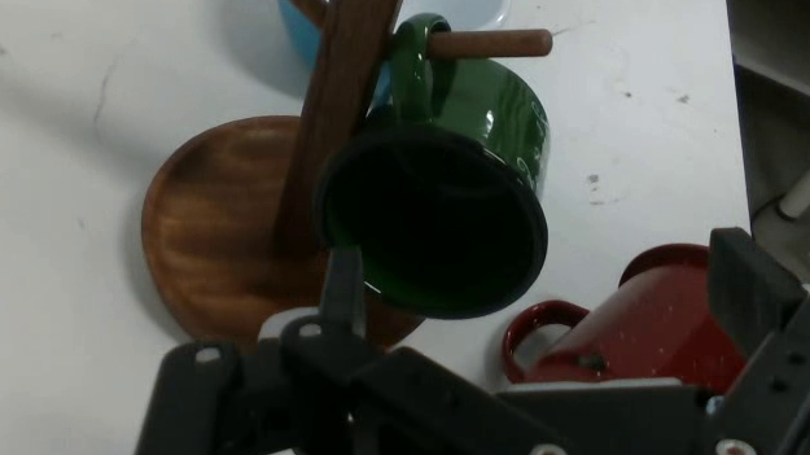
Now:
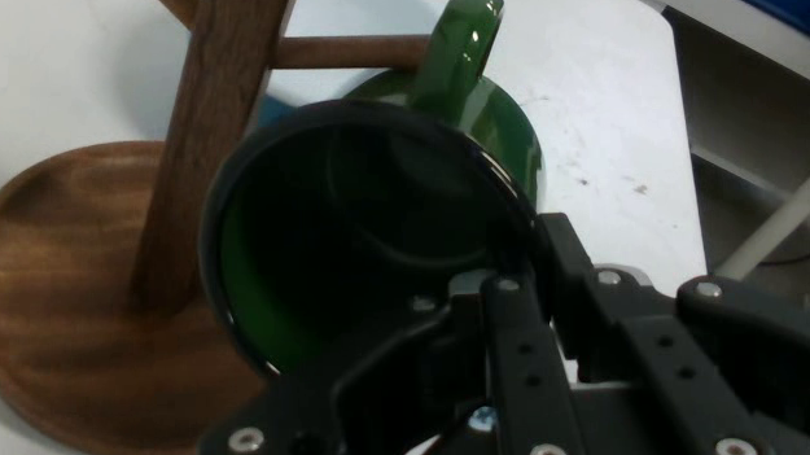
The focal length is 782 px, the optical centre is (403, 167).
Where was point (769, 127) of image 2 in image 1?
out of view
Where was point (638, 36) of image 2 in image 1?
out of view
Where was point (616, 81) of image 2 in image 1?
[662, 3]
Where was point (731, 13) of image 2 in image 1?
out of view
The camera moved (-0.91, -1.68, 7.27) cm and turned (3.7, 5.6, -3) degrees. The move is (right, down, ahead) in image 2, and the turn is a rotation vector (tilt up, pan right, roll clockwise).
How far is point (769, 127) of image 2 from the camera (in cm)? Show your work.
Same point in image 1: out of view, so can't triangulate
Depth ~ 138.8 cm
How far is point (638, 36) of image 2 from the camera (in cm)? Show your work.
Same point in image 1: out of view, so can't triangulate
Depth ~ 67.4 cm
